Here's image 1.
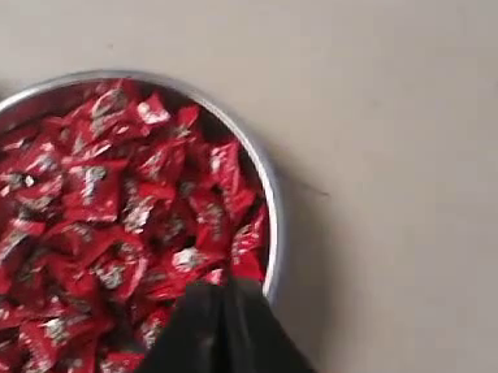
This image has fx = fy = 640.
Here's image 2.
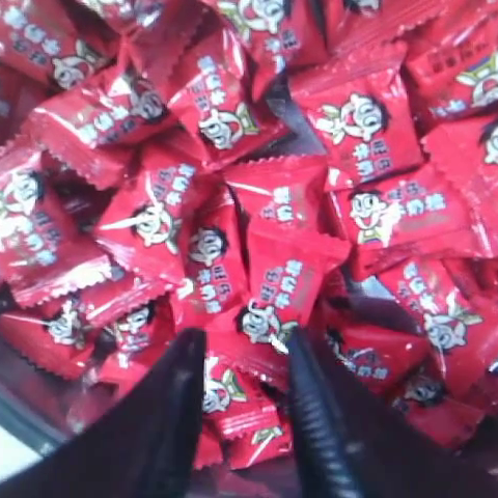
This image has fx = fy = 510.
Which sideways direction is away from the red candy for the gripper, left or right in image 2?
left
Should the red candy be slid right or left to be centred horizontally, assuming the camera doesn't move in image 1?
right
